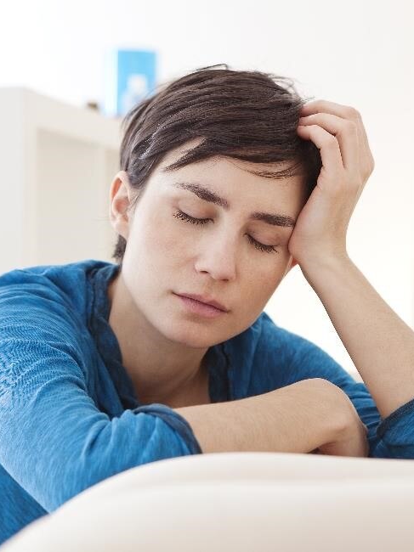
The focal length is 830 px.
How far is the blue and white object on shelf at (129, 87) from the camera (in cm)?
279.5
